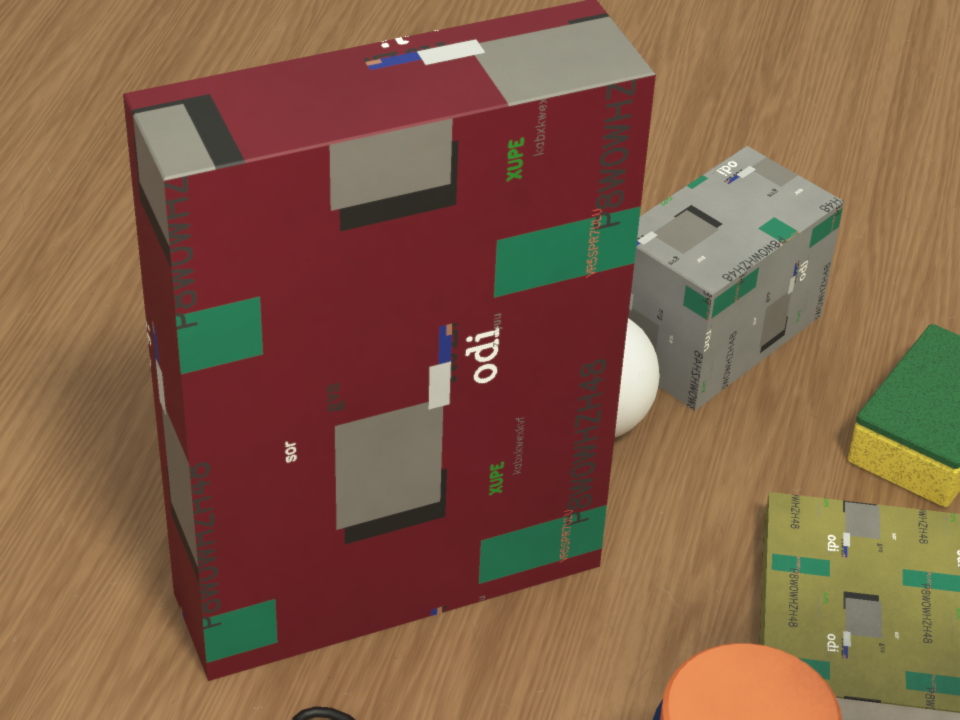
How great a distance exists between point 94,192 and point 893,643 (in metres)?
0.523

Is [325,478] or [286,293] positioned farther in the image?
[325,478]

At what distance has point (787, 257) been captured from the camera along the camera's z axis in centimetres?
104.2

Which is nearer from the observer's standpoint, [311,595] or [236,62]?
[311,595]

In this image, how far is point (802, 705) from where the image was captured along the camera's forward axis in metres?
0.774

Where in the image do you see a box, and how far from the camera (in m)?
(731,271), 1.013 m

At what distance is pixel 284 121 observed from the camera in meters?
0.751

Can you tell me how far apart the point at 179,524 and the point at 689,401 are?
29.5 centimetres

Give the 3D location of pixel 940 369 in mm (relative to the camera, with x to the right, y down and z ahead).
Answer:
(232, 5, 1036)

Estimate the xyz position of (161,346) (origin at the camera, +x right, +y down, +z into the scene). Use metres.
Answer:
(-0.126, -0.005, 0.816)

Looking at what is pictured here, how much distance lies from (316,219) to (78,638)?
0.903 ft

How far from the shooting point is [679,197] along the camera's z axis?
105.5 centimetres

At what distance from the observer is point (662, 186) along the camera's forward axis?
119.1 centimetres

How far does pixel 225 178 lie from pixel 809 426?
42.1 cm

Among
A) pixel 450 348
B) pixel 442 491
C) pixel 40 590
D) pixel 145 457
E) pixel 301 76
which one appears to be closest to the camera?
pixel 301 76

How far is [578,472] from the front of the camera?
922 millimetres

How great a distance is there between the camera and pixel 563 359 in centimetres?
86.8

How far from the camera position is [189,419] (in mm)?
806
